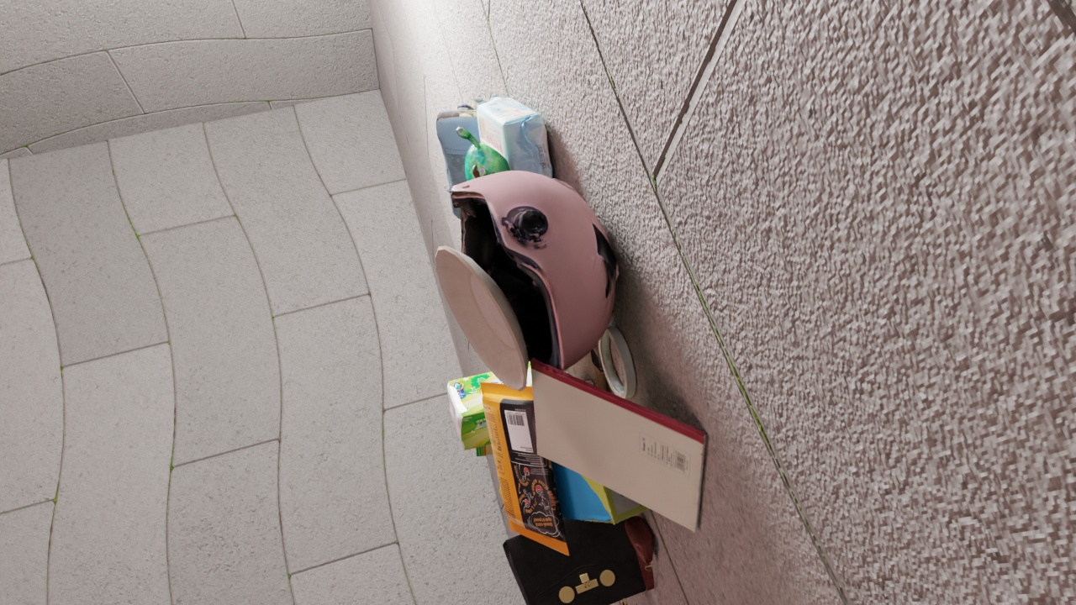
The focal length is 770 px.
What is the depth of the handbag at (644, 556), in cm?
104.1
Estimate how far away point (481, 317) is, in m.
0.873
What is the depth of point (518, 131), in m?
1.032
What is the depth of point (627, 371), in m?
0.945
